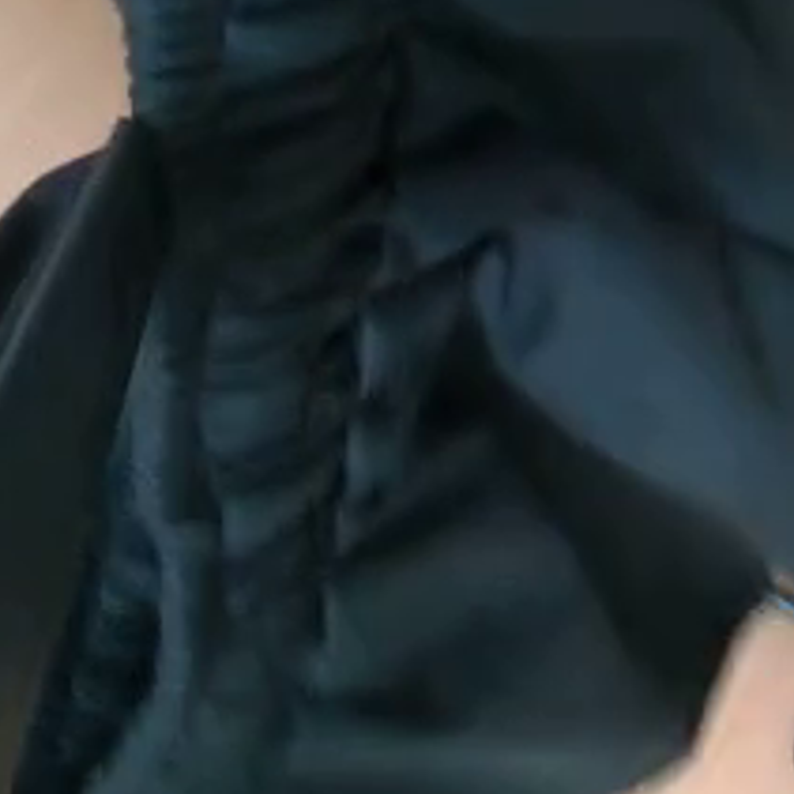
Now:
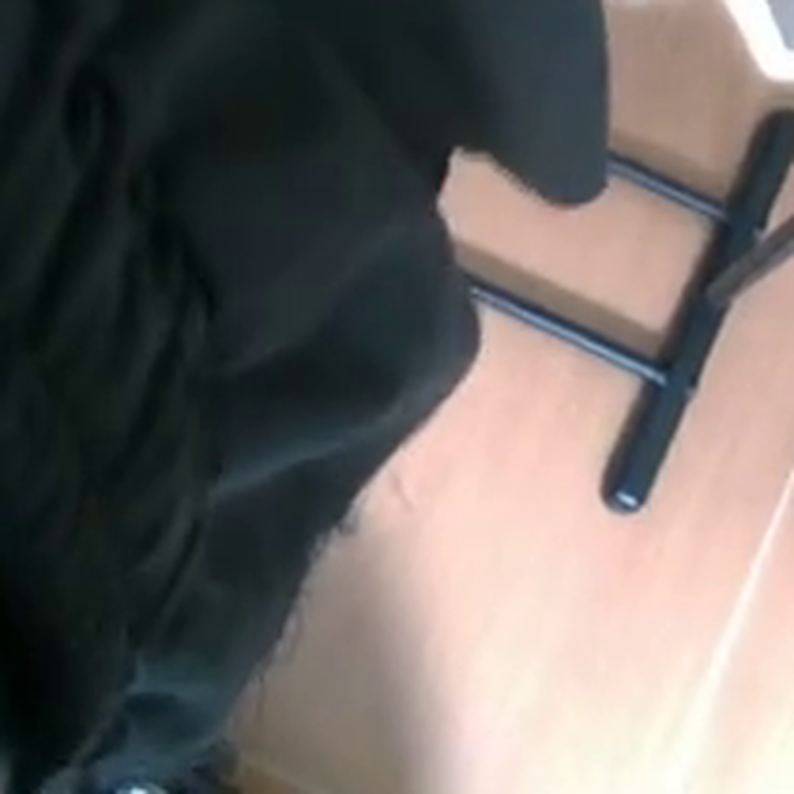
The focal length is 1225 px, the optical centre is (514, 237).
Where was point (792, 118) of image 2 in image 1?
out of view
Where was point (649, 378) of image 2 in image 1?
out of view
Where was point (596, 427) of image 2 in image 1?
[791, 692]
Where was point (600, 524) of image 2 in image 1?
out of view
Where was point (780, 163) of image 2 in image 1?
out of view
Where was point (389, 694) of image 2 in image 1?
out of view
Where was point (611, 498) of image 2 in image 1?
out of view
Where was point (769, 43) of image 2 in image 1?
out of view
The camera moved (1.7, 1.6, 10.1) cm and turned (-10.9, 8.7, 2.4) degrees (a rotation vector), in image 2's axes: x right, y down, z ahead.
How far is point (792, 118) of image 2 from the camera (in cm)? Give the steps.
In image 1: out of view, so can't triangulate
Estimated depth ≈ 118.9 cm
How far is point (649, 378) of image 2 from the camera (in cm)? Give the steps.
In image 1: out of view, so can't triangulate
Estimated depth ≈ 112.6 cm
